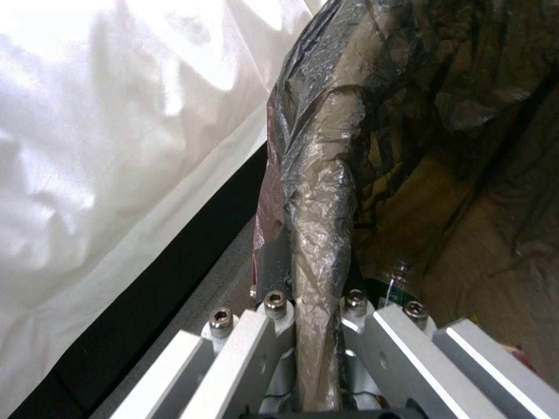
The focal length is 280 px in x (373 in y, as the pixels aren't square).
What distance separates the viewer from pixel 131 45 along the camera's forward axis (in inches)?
9.87

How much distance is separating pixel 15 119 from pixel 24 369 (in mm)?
159

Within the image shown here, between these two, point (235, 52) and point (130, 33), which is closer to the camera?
point (130, 33)

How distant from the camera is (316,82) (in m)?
0.124

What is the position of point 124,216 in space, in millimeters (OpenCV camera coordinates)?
(-148, 4, 273)

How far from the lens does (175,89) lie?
0.283 m

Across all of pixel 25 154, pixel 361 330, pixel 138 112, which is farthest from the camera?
pixel 138 112

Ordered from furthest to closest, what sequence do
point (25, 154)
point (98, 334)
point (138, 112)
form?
point (98, 334) → point (138, 112) → point (25, 154)

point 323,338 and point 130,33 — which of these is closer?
point 323,338

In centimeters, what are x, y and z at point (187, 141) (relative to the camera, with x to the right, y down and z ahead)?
(-9.8, -5.6, 30.5)

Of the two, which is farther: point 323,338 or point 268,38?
point 268,38

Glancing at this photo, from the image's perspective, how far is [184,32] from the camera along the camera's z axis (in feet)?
0.932

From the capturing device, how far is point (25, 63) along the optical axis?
0.204 metres

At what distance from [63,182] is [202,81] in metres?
0.147

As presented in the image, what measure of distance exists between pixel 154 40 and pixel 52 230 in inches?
5.99

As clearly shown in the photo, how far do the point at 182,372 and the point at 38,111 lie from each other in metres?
0.223

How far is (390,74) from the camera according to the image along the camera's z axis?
0.426ft

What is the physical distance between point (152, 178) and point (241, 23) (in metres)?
0.166

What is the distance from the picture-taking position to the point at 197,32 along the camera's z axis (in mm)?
292

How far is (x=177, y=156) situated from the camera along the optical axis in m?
0.301

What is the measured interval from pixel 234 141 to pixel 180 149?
0.254 ft

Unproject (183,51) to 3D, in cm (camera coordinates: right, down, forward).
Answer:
(-9.5, -12.1, 28.5)

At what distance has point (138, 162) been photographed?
0.269 meters
